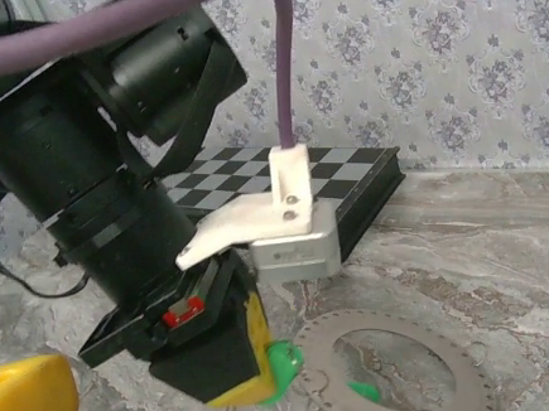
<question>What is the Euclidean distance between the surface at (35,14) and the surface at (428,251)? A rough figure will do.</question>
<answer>around 76cm</answer>
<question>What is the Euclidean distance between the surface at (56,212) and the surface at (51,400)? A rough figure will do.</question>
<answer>around 16cm</answer>
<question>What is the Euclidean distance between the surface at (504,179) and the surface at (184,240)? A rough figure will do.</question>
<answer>around 43cm</answer>
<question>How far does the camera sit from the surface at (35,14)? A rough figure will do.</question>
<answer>around 85cm</answer>
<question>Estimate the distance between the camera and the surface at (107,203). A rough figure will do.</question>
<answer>around 24cm</answer>
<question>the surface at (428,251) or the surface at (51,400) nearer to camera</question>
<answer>the surface at (51,400)</answer>
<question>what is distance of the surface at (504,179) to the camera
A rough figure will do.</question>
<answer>around 55cm</answer>
